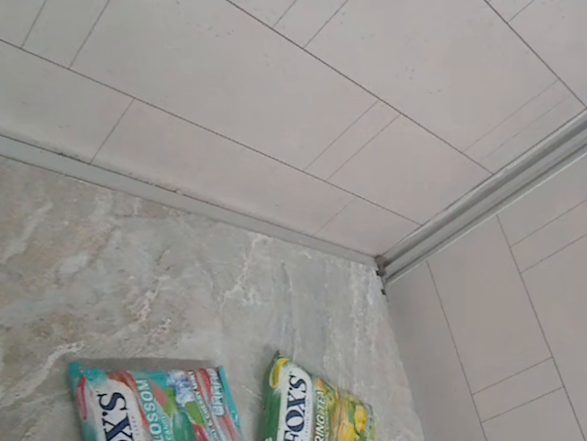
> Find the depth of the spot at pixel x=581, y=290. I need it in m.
Approximately 0.706 m.
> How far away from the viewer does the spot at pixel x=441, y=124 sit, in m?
Approximately 0.709 m.
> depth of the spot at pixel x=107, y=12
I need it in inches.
Approximately 20.2 in.
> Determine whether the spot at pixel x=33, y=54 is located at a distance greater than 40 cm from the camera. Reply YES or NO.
YES.
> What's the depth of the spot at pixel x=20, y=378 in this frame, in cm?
Approximately 44.3 cm.
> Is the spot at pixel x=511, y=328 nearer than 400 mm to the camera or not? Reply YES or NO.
NO.
